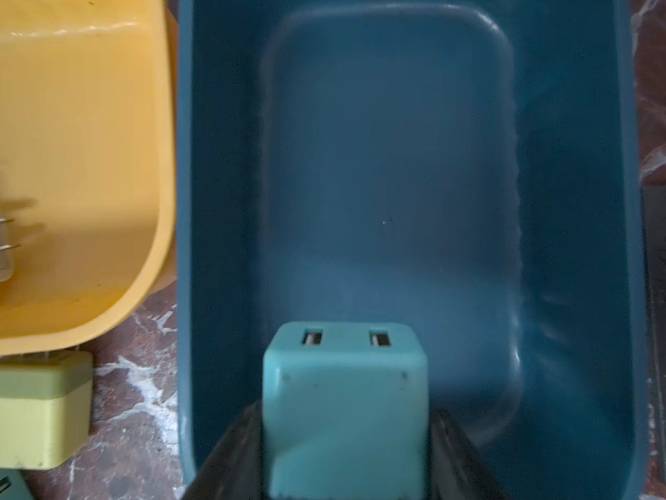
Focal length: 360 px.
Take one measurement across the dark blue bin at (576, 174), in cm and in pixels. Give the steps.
True span ≈ 16.5 cm
Edges: (178, 217), (640, 217)
Apparent span = 640 - 178 = 462 px
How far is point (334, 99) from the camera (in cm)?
19.1
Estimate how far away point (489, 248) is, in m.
0.19
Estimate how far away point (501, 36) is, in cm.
18.8
